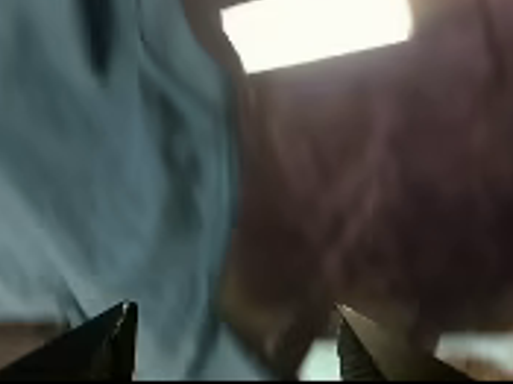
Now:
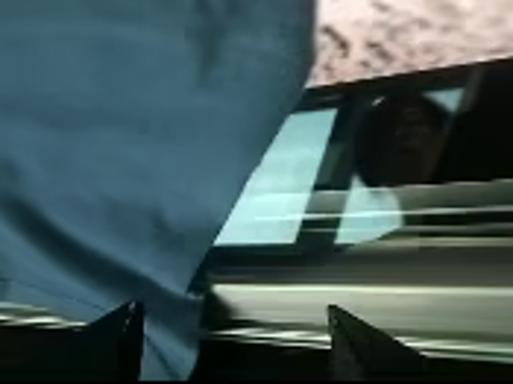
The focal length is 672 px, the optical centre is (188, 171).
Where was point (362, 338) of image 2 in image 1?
on the gripper
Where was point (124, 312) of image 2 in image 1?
on the gripper
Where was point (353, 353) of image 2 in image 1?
on the gripper
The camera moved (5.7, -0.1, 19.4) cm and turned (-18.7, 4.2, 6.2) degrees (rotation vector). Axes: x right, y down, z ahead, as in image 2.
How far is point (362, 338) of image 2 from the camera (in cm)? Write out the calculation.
Same point in image 1: it moves with the camera, so can't triangulate
Estimated depth: about 16.2 cm
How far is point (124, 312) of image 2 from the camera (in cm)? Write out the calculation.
Same point in image 1: it moves with the camera, so can't triangulate
Estimated depth: about 18.3 cm
